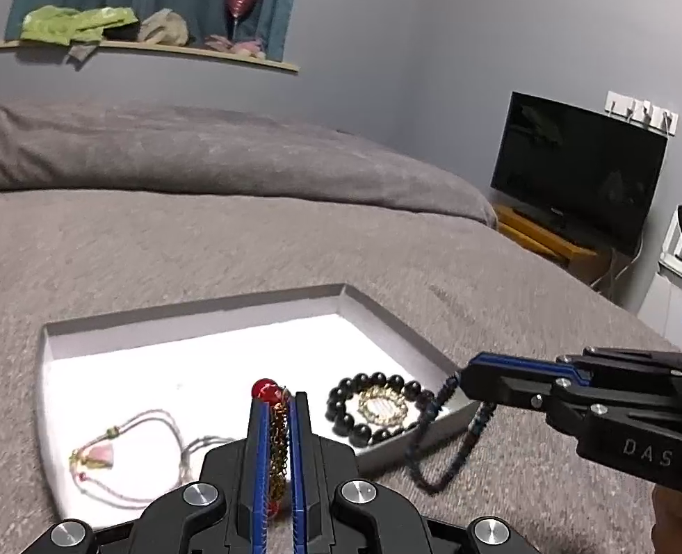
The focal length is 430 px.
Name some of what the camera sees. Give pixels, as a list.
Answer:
- dark blue beaded bracelet [448, 447]

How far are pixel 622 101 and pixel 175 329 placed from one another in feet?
6.052

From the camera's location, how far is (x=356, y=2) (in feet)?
7.093

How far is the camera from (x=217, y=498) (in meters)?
0.072

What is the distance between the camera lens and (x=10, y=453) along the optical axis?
7.33 inches

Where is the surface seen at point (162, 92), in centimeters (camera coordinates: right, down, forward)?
(-87.9, -96.2, 191.2)

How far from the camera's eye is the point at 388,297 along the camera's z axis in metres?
0.518

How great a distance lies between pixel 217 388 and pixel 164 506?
24.4 centimetres

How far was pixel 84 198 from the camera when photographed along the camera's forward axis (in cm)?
60.1

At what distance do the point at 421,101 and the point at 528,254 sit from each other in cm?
177.9

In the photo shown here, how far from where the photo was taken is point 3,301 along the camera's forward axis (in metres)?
0.321

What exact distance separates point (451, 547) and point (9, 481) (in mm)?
242

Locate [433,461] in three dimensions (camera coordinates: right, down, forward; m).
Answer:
(0.069, 0.128, 0.280)

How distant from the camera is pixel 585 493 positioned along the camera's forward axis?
0.867 feet

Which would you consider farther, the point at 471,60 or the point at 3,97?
the point at 471,60

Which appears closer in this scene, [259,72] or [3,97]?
[3,97]

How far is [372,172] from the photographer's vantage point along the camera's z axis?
36.41 inches

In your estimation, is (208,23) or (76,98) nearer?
(76,98)
